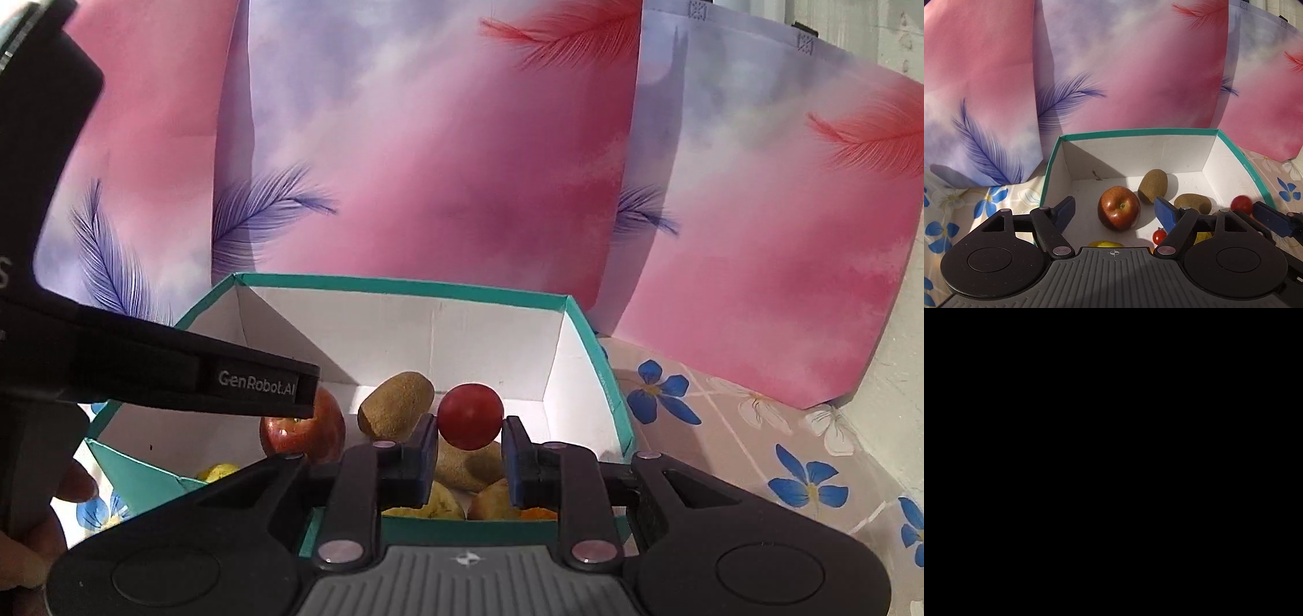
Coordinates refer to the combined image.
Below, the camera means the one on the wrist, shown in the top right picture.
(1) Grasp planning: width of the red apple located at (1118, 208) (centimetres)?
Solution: Just about 6.2cm.
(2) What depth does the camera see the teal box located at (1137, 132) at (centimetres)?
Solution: 28.0cm.
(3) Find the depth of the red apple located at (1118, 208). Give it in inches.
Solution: Roughly 9.4in from the viewpoint.
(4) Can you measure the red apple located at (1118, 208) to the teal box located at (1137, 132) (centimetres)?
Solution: I get 12.2cm.
